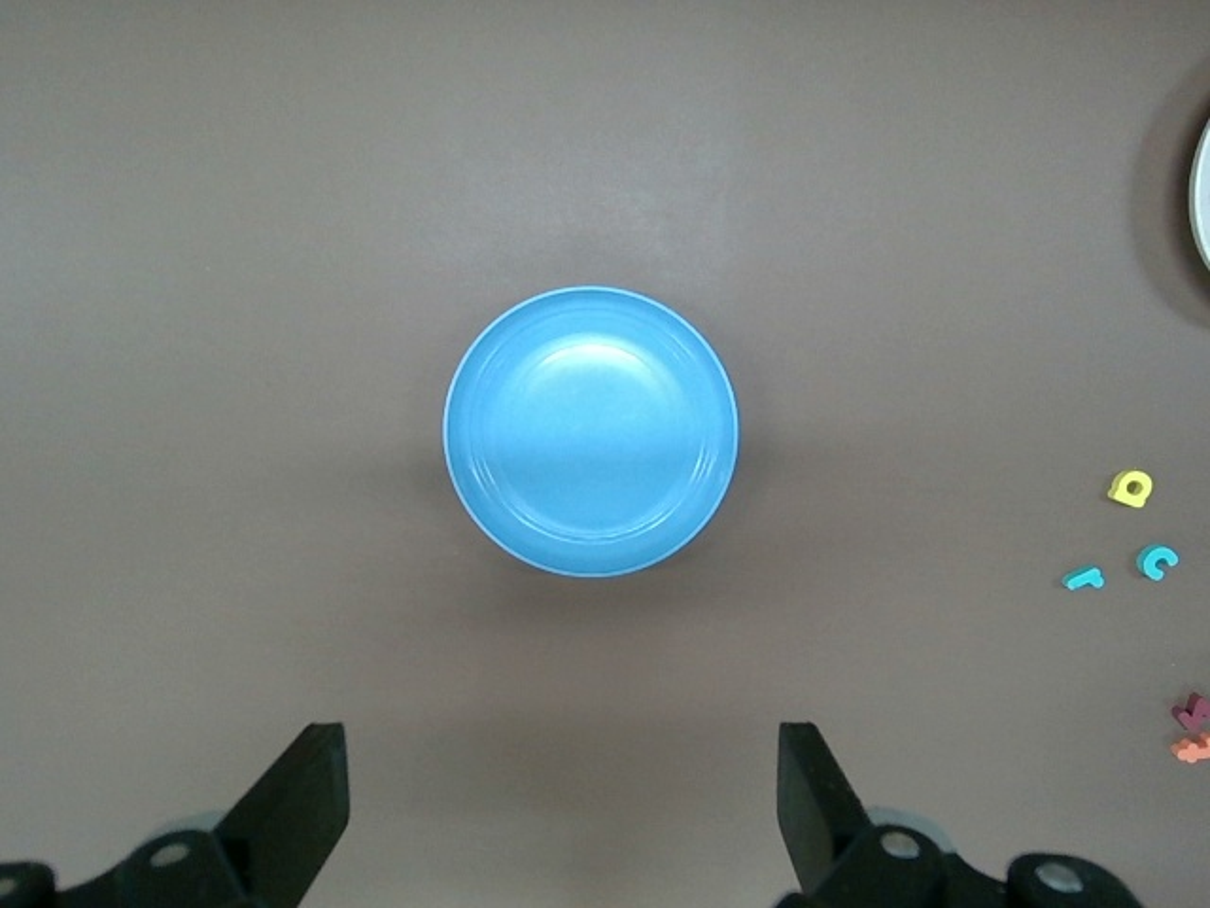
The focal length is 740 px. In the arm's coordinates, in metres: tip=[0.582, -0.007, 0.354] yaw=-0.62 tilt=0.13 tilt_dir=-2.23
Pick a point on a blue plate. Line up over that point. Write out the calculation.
Blue plate: at (594, 420)
Where the gripper would land: (598, 442)
Offset right in the picture ≈ -0.002 m
Offset up in the picture ≈ 0.015 m
Picture right, in the arm's axes = (cos(yaw), sin(yaw)) = (cos(-0.62), sin(-0.62)) = (0.814, -0.581)
Picture up, in the arm's axes = (-sin(yaw), cos(yaw)) = (0.581, 0.814)
Move = offset right · picture right + offset up · picture up = -0.002 · (0.814, -0.581) + 0.015 · (0.581, 0.814) = (0.007, 0.013) m
Goal = tip + move = (0.582, -0.007) + (0.007, 0.013) = (0.589, 0.006) m
Length of the move = √(0.007² + 0.013²) = 0.015 m
Lined up before the move (within 0.02 m)? 0.015 < 0.02, so yes
